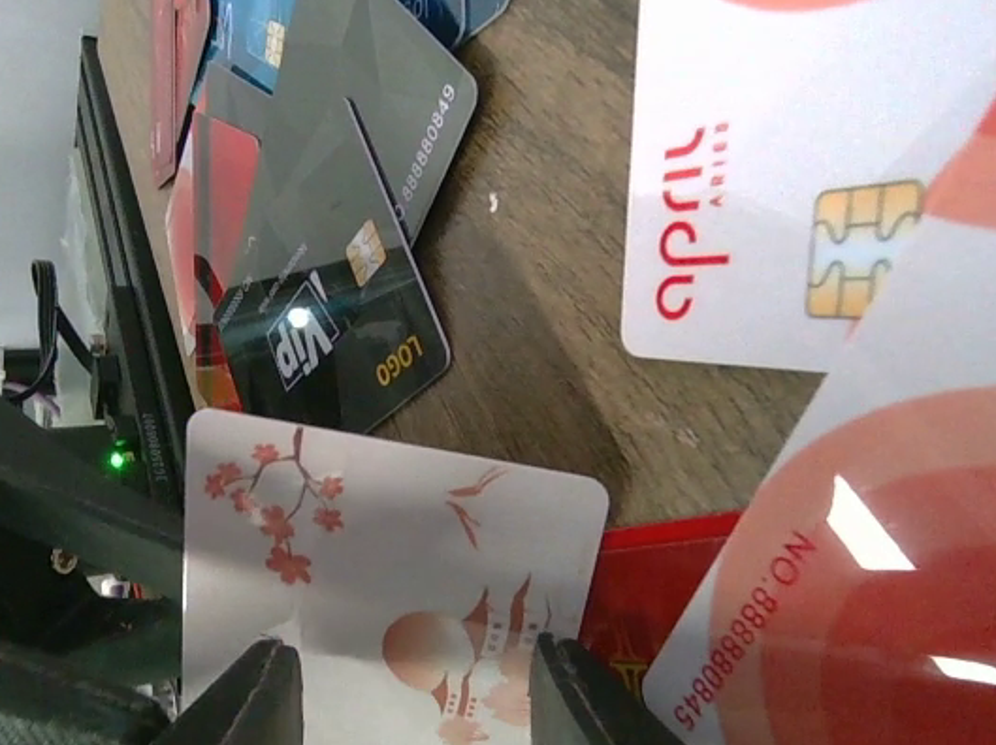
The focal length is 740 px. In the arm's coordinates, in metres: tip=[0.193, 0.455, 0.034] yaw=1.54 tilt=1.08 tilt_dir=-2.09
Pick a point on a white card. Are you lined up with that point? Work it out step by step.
White card: at (808, 98)
Spot straight below the gripper: (444, 676)
Gap right in the image ~ 0.043 m
Gap up in the image ~ 0.063 m
Image right, in the arm's axes = (cos(yaw), sin(yaw)) = (cos(1.54), sin(1.54)) = (0.031, 1.000)
Image up, in the arm's axes = (-sin(yaw), cos(yaw)) = (-1.000, 0.031)
Move = gap right * image right + gap up * image up = 0.043 * (0.031, 1.000) + 0.063 * (-1.000, 0.031) = (-0.062, 0.045) m
Target = tip + move = (0.193, 0.455) + (-0.062, 0.045) = (0.131, 0.500) m
Distance to move = sqrt((-0.062)**2 + 0.045**2) = 0.077 m
Lined up (within 0.02 m)? 0.077 >= 0.02, so no
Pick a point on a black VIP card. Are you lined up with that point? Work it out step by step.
Black VIP card: at (330, 333)
Spot straight below the gripper: (444, 676)
Gap right in the image ~ -0.054 m
Gap up in the image ~ 0.050 m
Image right, in the arm's axes = (cos(yaw), sin(yaw)) = (cos(1.54), sin(1.54)) = (0.031, 1.000)
Image up, in the arm's axes = (-sin(yaw), cos(yaw)) = (-1.000, 0.031)
Move = gap right * image right + gap up * image up = -0.054 * (0.031, 1.000) + 0.050 * (-1.000, 0.031) = (-0.052, -0.052) m
Target = tip + move = (0.193, 0.455) + (-0.052, -0.052) = (0.141, 0.403) m
Distance to move = sqrt((-0.052)**2 + (-0.052)**2) = 0.074 m
Lined up (within 0.02 m)? 0.074 >= 0.02, so no
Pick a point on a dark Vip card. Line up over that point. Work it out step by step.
Dark Vip card: at (356, 46)
Spot straight below the gripper: (444, 676)
Gap right in the image ~ -0.032 m
Gap up in the image ~ 0.098 m
Image right, in the arm's axes = (cos(yaw), sin(yaw)) = (cos(1.54), sin(1.54)) = (0.031, 1.000)
Image up, in the arm's axes = (-sin(yaw), cos(yaw)) = (-1.000, 0.031)
Move = gap right * image right + gap up * image up = -0.032 * (0.031, 1.000) + 0.098 * (-1.000, 0.031) = (-0.099, -0.029) m
Target = tip + move = (0.193, 0.455) + (-0.099, -0.029) = (0.094, 0.426) m
Distance to move = sqrt((-0.099)**2 + (-0.029)**2) = 0.103 m
Already lined up (within 0.02 m)? 0.103 >= 0.02, so no
